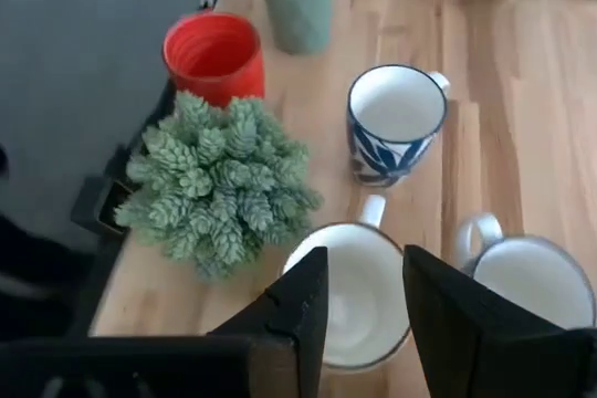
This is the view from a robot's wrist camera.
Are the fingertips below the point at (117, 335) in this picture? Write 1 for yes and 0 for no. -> 0
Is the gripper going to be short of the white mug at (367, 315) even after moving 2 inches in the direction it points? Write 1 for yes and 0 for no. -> 1
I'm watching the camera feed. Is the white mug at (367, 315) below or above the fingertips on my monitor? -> below
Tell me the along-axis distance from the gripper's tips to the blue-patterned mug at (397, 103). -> 246 millimetres
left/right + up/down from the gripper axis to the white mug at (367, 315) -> 11 millimetres right, 98 millimetres down
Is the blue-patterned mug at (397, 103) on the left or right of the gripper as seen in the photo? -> right
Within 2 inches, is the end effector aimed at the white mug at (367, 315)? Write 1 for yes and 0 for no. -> 0
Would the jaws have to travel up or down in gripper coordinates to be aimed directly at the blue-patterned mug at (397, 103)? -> up
